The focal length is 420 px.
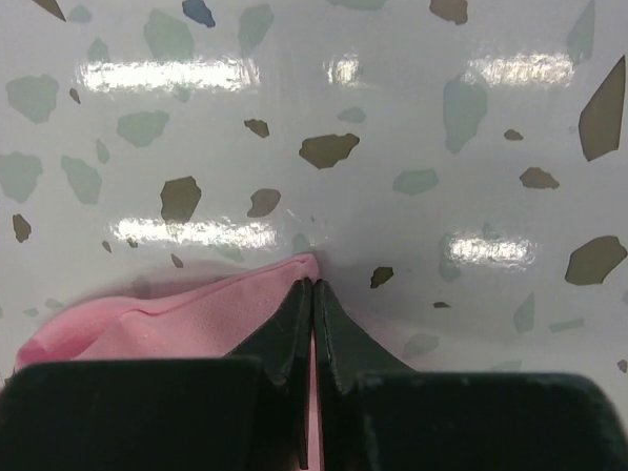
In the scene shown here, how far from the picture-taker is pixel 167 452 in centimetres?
2.9

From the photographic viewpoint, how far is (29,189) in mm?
160

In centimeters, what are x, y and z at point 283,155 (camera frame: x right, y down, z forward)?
(-1.0, -2.6, 13.6)

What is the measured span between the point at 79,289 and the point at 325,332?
0.128 m

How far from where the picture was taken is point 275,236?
14.7cm

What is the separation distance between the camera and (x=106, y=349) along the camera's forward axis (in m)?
0.168

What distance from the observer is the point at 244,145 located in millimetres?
137

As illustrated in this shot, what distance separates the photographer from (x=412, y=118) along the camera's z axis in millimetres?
124

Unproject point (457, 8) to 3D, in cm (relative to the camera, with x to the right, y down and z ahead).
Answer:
(3.9, -6.2, 11.2)

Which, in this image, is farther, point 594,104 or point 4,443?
point 594,104

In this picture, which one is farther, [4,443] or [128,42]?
[128,42]

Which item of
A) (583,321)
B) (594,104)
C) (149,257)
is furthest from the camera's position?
(149,257)

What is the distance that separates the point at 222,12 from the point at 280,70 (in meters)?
0.024

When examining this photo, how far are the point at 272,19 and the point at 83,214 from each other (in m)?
0.102

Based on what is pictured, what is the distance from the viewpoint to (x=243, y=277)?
0.154m

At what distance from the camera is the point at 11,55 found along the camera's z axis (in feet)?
0.463

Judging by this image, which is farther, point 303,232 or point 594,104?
point 303,232

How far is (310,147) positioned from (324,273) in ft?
0.147

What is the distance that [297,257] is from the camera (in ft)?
0.486

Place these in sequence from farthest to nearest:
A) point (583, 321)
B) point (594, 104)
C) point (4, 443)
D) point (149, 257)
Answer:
point (149, 257), point (583, 321), point (594, 104), point (4, 443)

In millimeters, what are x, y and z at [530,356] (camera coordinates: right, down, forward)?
(77, 43, 145)

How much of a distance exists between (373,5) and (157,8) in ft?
0.216

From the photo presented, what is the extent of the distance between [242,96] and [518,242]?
0.099m
